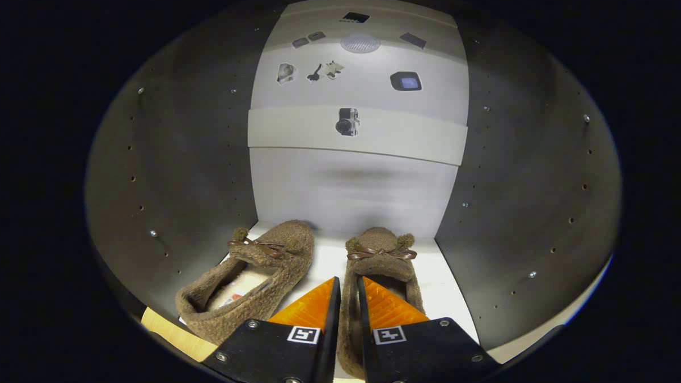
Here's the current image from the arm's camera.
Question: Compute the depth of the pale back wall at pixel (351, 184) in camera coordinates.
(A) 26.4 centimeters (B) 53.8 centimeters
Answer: A

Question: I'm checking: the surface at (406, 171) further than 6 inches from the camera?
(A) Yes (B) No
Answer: A

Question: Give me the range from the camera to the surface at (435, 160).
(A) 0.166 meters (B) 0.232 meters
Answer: B

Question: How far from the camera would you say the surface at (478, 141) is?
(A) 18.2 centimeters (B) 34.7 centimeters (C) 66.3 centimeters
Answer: A

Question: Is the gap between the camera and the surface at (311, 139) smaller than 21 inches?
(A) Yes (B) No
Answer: A

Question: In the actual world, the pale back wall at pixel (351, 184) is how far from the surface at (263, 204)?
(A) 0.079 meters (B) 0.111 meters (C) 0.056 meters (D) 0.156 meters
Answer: D

